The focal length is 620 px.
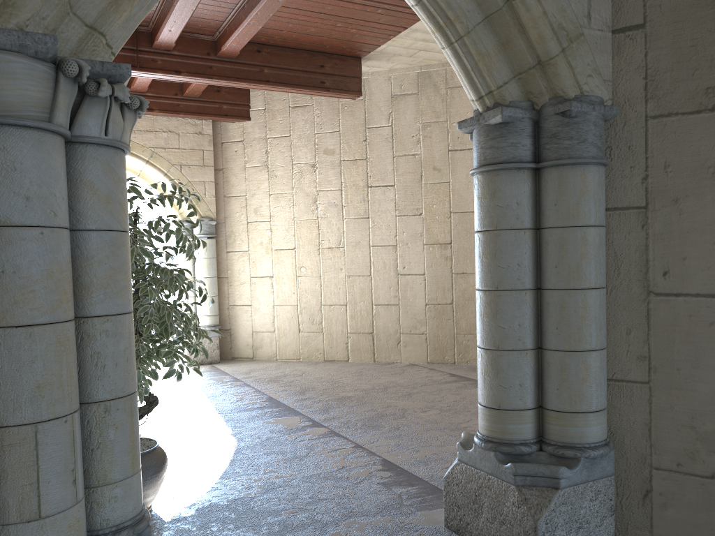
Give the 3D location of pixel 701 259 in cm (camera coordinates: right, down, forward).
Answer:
(127, -14, 228)

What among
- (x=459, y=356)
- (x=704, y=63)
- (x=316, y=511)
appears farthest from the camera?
(x=459, y=356)

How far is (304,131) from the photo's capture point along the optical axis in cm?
732

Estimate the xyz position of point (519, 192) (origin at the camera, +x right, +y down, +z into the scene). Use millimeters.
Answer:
(612, -396, 2340)

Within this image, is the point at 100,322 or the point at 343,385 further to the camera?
the point at 343,385

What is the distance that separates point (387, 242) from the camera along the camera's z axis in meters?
7.11

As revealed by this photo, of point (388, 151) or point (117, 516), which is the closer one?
point (117, 516)

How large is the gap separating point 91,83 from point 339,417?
3494mm

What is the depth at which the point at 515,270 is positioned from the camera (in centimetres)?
236

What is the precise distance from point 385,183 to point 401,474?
4.30 meters

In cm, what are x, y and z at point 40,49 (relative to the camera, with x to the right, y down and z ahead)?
(-74, -58, 144)

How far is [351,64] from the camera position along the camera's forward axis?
6468 millimetres

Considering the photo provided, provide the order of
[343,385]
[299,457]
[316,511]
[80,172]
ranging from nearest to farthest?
[80,172]
[316,511]
[299,457]
[343,385]

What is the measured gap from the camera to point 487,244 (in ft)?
7.87

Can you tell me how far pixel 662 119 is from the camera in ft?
7.62

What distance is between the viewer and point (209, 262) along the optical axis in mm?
7451

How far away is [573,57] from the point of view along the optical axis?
2255 mm

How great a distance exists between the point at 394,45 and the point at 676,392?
4.87m

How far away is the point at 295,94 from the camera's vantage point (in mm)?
7325

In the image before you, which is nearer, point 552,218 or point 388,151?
point 552,218

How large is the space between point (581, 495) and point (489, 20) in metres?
1.79

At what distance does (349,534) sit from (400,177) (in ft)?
16.3

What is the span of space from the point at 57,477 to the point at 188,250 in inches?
61.3
